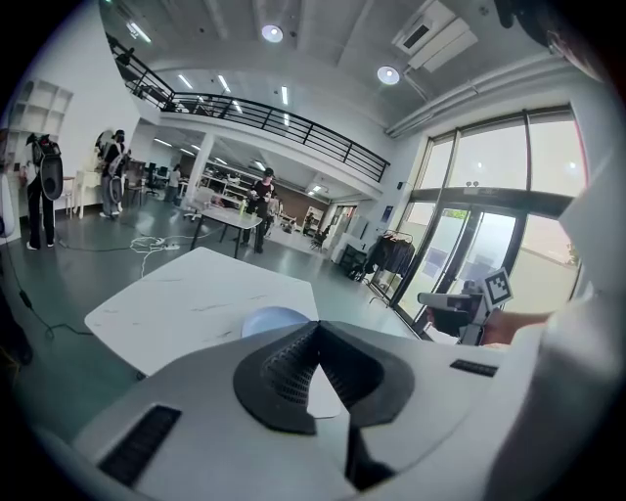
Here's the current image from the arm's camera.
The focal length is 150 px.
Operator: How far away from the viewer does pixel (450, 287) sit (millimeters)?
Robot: 1859 mm
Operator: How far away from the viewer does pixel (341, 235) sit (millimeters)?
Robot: 4768 mm
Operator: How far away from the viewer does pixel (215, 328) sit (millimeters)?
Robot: 358 mm
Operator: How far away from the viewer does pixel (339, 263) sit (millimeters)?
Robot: 4627 mm
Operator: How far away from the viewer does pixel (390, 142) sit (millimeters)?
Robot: 4049 mm
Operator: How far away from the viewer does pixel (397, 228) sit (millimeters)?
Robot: 3570 mm
